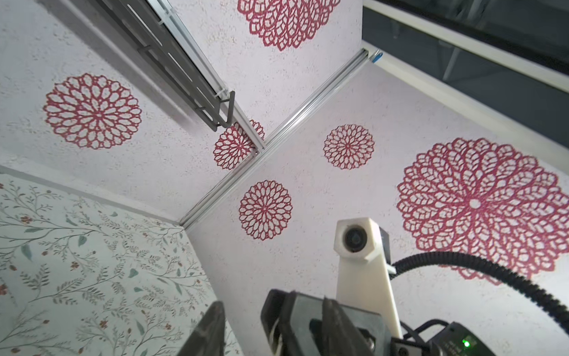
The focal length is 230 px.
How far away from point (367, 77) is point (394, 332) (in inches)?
34.20

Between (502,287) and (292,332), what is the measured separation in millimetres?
710

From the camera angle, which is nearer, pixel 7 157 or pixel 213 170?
pixel 7 157

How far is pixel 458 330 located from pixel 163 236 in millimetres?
719

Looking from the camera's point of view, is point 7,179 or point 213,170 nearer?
point 7,179

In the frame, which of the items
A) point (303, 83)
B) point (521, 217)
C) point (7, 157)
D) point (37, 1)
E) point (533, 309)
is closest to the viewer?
point (37, 1)

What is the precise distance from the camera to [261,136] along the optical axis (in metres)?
0.852

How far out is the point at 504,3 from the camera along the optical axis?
154.1cm

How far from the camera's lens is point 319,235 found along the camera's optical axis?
734 mm

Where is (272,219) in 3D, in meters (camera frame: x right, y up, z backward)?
(-0.048, -0.139, -0.802)

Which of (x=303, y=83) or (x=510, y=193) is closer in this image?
(x=510, y=193)

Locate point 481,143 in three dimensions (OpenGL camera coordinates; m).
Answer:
(0.561, 0.091, -0.674)

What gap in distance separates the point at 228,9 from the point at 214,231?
0.660m

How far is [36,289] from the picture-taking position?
323 millimetres

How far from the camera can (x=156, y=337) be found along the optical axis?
43.6 centimetres

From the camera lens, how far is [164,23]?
0.423 m

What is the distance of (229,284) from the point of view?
2.517ft

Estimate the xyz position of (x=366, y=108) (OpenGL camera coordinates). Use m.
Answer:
(0.288, 0.232, -0.829)

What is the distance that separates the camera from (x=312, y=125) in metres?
0.874

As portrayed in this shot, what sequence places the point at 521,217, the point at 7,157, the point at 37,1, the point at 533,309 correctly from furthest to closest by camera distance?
1. the point at 521,217
2. the point at 533,309
3. the point at 7,157
4. the point at 37,1

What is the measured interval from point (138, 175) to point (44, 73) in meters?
0.300

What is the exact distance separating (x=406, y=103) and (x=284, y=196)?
51.1cm

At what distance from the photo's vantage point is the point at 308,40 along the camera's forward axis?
2.313ft
